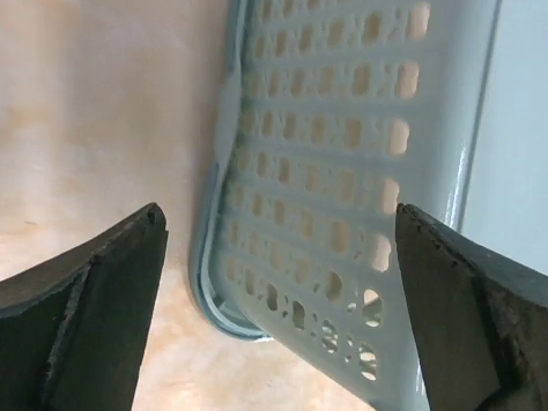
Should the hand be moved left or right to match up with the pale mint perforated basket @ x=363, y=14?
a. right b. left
a
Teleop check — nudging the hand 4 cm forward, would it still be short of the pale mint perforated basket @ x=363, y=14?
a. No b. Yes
b
